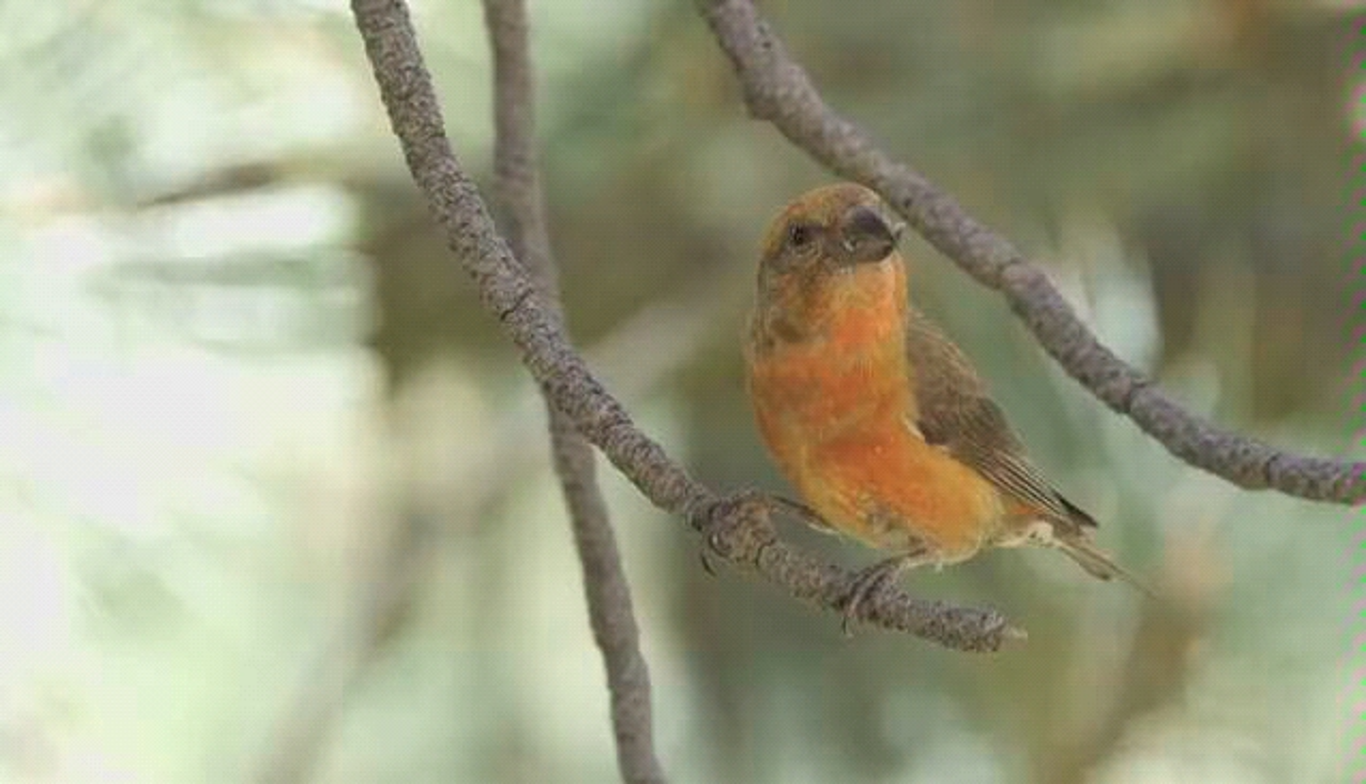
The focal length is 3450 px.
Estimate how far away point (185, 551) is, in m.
1.061
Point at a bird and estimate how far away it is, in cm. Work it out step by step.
Position in the image: (889, 405)
Endpoints: (769, 225), (1142, 590)
Size in the image = √((1142 − 769)² + (590 − 225)²) = 522 px
Actual size ≈ 14.0 cm
Distance from the camera = focal length × actual size / size in the image = 3450 × 14.0 / 522 = 92.5 cm
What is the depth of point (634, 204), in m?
1.202
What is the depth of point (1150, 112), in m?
1.248
